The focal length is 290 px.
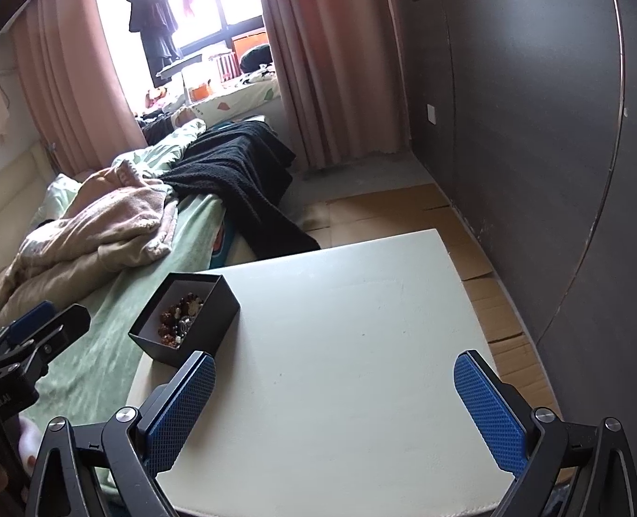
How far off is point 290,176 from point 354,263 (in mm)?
988

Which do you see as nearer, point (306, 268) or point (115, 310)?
point (306, 268)

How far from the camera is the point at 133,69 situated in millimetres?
1546

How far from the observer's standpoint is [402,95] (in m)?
1.41

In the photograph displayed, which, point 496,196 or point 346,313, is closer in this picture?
point 346,313

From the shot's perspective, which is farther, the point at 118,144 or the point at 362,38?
the point at 118,144

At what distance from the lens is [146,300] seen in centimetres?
44.7

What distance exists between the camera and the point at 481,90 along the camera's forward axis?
65.7 centimetres

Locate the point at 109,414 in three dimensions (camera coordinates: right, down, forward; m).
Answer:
(-0.296, 0.211, 0.277)

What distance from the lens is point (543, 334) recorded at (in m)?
0.56

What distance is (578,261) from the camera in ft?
1.35

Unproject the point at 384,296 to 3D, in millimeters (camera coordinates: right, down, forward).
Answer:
(78, 45, 333)

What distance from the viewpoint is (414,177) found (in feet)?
4.76

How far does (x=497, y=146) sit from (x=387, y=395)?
78.1 cm

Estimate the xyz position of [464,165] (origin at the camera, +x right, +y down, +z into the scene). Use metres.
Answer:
(0.548, -0.362, 0.955)

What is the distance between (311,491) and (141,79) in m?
2.79

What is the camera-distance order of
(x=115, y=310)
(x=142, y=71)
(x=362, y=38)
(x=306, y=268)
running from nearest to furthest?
(x=306, y=268), (x=115, y=310), (x=362, y=38), (x=142, y=71)

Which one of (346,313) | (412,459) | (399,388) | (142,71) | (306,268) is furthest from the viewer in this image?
(142,71)

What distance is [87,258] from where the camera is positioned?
50.2 centimetres

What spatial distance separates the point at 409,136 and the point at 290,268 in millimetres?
1520

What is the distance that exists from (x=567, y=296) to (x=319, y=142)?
143.7 centimetres

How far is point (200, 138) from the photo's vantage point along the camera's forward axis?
1183 mm

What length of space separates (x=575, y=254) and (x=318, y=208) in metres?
1.15
